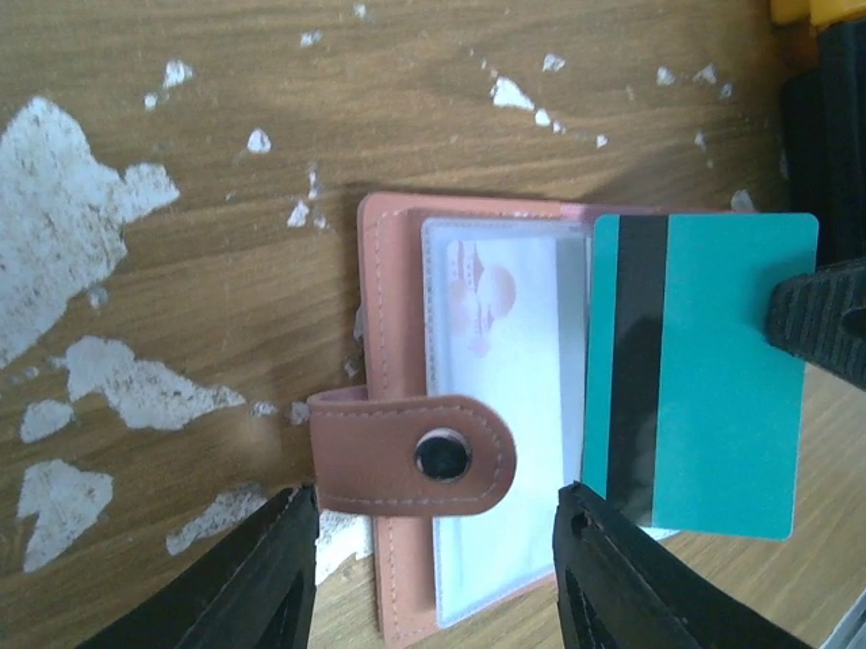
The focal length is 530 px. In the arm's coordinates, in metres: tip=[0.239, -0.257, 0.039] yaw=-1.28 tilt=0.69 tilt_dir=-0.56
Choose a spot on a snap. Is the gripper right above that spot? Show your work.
Snap: pixel (444, 457)
Going straight down, the gripper lands at: (435, 520)
Offset right in the image ≈ 0.001 m
Offset up in the image ≈ 0.011 m
Image right, in the arm's axes = (cos(yaw), sin(yaw)) = (cos(-1.28), sin(-1.28)) = (0.287, -0.958)
Image up, in the arm's axes = (-sin(yaw), cos(yaw)) = (0.958, 0.287)
Move = offset right × image right + offset up × image up = 0.001 × (0.287, -0.958) + 0.011 × (0.958, 0.287) = (0.011, 0.002) m
Goal = tip + move = (0.239, -0.257) + (0.011, 0.002) = (0.250, -0.255) m
Distance to move = √(0.011² + 0.002²) = 0.011 m
Lined up (within 0.02 m)? 0.011 < 0.02, so yes
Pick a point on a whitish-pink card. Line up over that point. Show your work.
Whitish-pink card: pixel (494, 311)
Going straight down, the gripper lands at: (435, 520)
Offset right in the image ≈ 0.028 m
Offset up in the image ≈ 0.038 m
Image right, in the arm's axes = (cos(yaw), sin(yaw)) = (cos(-1.28), sin(-1.28)) = (0.287, -0.958)
Image up, in the arm's axes = (-sin(yaw), cos(yaw)) = (0.958, 0.287)
Move = offset right × image right + offset up × image up = 0.028 × (0.287, -0.958) + 0.038 × (0.958, 0.287) = (0.044, -0.016) m
Goal = tip + move = (0.239, -0.257) + (0.044, -0.016) = (0.283, -0.273) m
Distance to move = √(0.044² + (-0.016)²) = 0.047 m
Lined up already (within 0.02 m)? 0.047 ≥ 0.02, so no
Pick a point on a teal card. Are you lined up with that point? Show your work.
Teal card: pixel (717, 379)
Going straight down, the gripper lands at: (435, 520)
Offset right in the image ≈ 0.087 m
Offset up in the image ≈ 0.019 m
Image right, in the arm's axes = (cos(yaw), sin(yaw)) = (cos(-1.28), sin(-1.28)) = (0.287, -0.958)
Image up, in the arm's axes = (-sin(yaw), cos(yaw)) = (0.958, 0.287)
Move = offset right × image right + offset up × image up = 0.087 × (0.287, -0.958) + 0.019 × (0.958, 0.287) = (0.043, -0.078) m
Goal = tip + move = (0.239, -0.257) + (0.043, -0.078) = (0.282, -0.335) m
Distance to move = √(0.043² + (-0.078)²) = 0.089 m
Lined up (within 0.02 m)? 0.089 ≥ 0.02, so no
